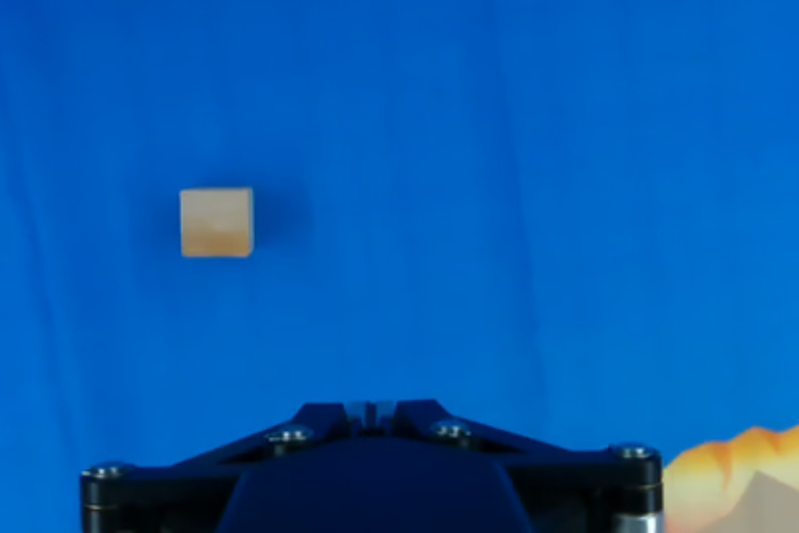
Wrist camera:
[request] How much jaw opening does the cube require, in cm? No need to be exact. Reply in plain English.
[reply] 3 cm, roughly.
